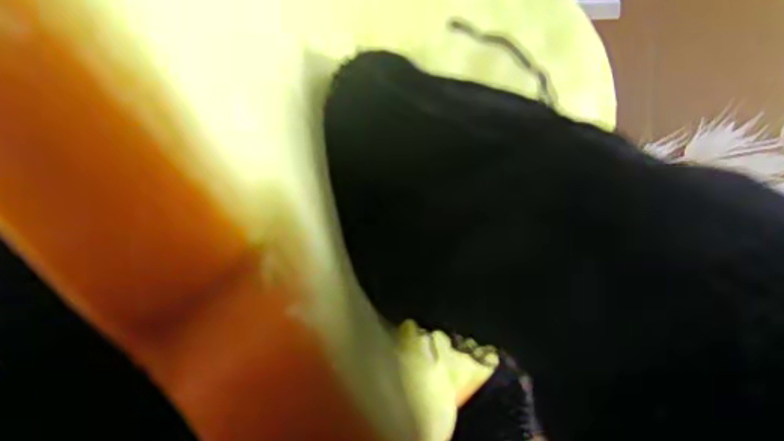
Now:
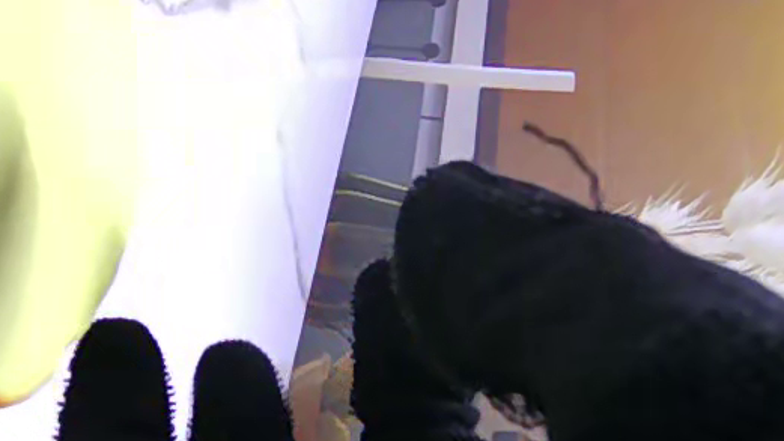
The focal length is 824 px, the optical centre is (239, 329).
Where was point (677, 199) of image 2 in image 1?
[732, 120]
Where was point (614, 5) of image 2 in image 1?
out of view
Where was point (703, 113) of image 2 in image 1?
[759, 28]
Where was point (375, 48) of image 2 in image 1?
out of view
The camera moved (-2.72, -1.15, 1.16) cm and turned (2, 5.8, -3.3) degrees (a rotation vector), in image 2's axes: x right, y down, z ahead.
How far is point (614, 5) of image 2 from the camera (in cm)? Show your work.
Same point in image 1: out of view, so can't triangulate
Depth by eye ≈ 70.3 cm
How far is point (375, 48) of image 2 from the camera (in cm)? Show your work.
Same point in image 1: out of view, so can't triangulate
Depth by eye ≈ 74.1 cm
